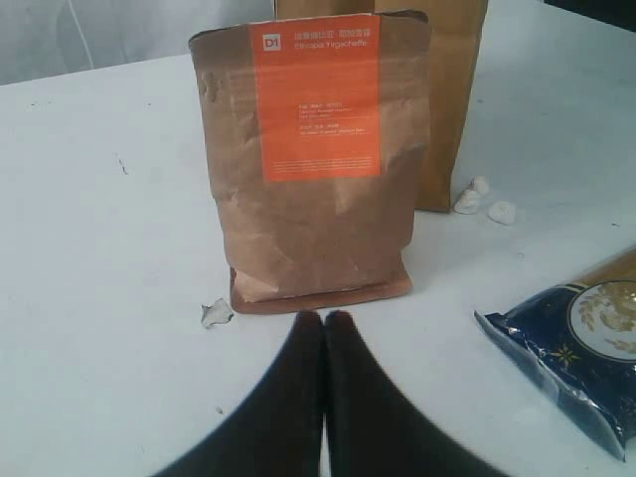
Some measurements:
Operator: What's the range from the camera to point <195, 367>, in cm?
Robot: 29.3 centimetres
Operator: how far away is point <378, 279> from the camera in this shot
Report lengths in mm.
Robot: 328 millimetres
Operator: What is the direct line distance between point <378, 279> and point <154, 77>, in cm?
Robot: 44.5 centimetres
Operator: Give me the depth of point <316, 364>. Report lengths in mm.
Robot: 90 millimetres
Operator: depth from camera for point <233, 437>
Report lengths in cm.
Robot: 6.8 centimetres
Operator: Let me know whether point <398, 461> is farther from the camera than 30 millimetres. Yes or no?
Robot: Yes
